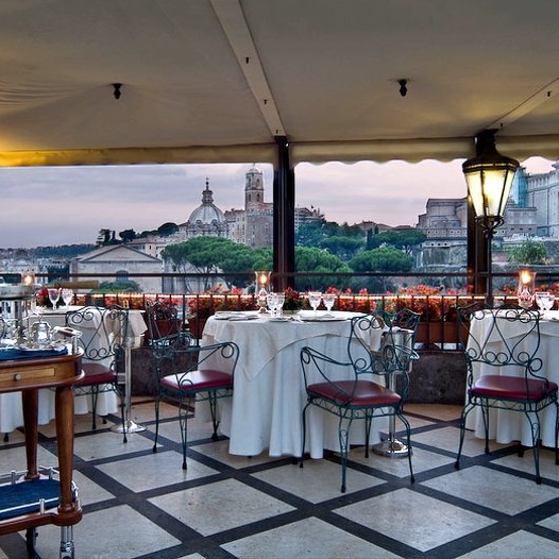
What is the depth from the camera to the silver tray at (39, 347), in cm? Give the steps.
Edge pixels: (17, 348), (66, 347)
Actual span across the view ≈ 19.2 cm
Apparent span = sqrt((66 - 17)^2 + (348 - 347)^2) = 49 px
Focal length ≈ 610 px
Depth = focal length * actual span / apparent span = 610 * 19.2 / 49 = 239.0 cm
